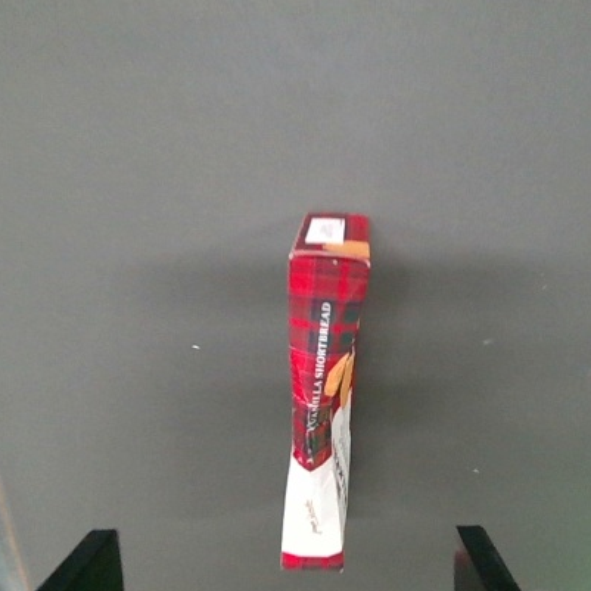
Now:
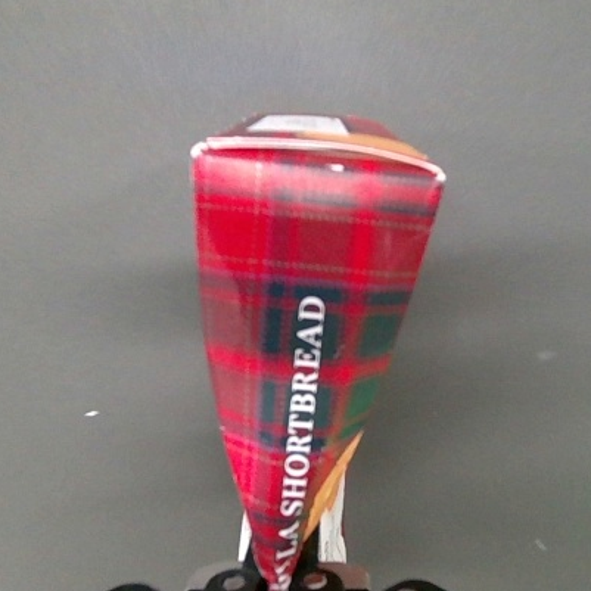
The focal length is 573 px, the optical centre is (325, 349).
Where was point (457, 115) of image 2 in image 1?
[444, 192]
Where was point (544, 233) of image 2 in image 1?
[491, 266]
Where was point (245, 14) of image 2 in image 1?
[326, 125]
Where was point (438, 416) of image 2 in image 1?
[416, 373]
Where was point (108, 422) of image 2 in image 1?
[209, 354]
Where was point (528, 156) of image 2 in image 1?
[484, 220]
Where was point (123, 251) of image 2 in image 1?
[235, 250]
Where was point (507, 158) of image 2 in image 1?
[472, 219]
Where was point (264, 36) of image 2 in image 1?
[336, 137]
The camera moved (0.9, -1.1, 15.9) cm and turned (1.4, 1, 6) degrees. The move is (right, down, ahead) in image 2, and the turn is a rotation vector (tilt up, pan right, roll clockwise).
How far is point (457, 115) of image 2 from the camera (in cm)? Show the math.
Match in image 1: (444, 192)
Lens distortion: small
Without the rotation = (444, 192) rotated by (-1.4, -1, -6) degrees = (417, 196)
Parallax in y = 196 - 115 = 81 px
Pixels from centre = 196 - 349 = -153 px
Depth = (focal length × move down - pixels from centre × move ahead) / parallax = (573 × (-1.1) - (-153) × 15.9) / 81 = (-630.3 - (-2432.7)) / 81 = 1802.4 / 81 = 22.3 cm
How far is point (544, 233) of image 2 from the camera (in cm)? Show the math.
Match in image 1: (491, 266)
Lens distortion: small
Without the rotation = (491, 266) rotated by (-1.4, -1, -6) degrees = (471, 264)
Parallax in x = 471 - 544 = -73 px
Pixels from centre = 471 - 325 = 146 px
Depth = (focal length × move right - pixels from centre × move ahead) / parallax = (573 × 0.9 - 146 × 15.9) / (-73) = (515.7 - 2321.4) / (-73) = -1805.7 / (-73) = 24.7 cm
